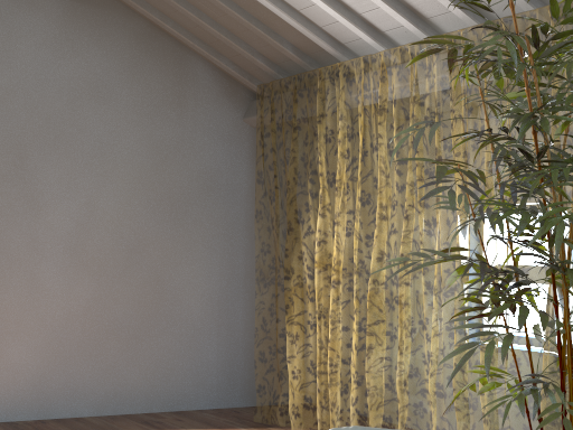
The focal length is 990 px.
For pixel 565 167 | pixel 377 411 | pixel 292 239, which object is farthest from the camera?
pixel 292 239

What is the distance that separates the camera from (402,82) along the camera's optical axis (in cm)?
1548

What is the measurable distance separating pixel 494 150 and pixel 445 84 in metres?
11.0

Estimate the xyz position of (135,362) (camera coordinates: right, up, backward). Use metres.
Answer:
(-1.17, -1.14, -7.66)

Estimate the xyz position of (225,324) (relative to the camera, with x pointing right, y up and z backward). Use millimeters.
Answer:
(-499, -889, -8092)

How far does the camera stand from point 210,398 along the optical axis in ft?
26.3

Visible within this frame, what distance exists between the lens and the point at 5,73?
716 cm

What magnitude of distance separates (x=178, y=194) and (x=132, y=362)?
4.50 feet

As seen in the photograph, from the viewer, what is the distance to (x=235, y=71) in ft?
25.9

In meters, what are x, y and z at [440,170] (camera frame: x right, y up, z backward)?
(0.51, 0.15, -3.34)

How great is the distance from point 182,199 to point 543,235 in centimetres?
474

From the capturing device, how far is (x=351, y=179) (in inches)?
674

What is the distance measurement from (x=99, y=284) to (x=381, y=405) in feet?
52.9

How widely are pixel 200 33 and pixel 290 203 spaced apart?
1893cm

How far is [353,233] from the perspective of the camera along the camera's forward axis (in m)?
17.0

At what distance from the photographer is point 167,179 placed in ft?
25.7

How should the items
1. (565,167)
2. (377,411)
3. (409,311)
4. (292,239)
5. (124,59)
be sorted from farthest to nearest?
(292,239)
(377,411)
(409,311)
(124,59)
(565,167)

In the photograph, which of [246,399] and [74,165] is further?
[246,399]

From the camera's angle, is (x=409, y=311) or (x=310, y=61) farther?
(x=409, y=311)

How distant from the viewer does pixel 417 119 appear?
2280 centimetres

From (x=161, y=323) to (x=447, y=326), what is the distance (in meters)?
7.79

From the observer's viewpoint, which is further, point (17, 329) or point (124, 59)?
point (124, 59)

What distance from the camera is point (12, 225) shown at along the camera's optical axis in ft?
23.5
